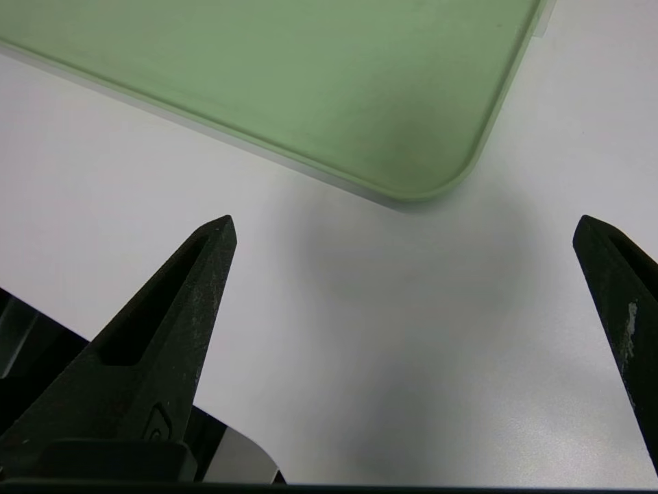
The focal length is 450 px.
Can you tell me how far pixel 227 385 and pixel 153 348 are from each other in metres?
0.178

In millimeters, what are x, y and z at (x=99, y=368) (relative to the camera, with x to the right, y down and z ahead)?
(-37, 19, 74)

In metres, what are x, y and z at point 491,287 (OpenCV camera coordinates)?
(0.080, 0.020, 0.212)

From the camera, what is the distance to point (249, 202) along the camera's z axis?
0.259m

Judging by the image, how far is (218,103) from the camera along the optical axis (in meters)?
0.273

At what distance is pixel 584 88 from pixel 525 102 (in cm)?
2.9

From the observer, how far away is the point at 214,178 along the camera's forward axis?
0.880ft

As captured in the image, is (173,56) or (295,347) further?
(173,56)

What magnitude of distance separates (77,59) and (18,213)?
4.32 inches

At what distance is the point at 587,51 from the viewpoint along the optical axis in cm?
21.7

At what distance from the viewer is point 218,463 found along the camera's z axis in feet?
1.054

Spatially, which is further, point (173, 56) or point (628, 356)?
point (173, 56)

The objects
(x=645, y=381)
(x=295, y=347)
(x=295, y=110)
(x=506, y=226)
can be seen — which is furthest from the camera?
(x=295, y=110)

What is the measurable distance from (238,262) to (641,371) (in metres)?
0.207

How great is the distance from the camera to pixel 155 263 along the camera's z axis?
0.271 m

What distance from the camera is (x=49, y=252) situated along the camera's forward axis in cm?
29.5

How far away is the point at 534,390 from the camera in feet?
0.654
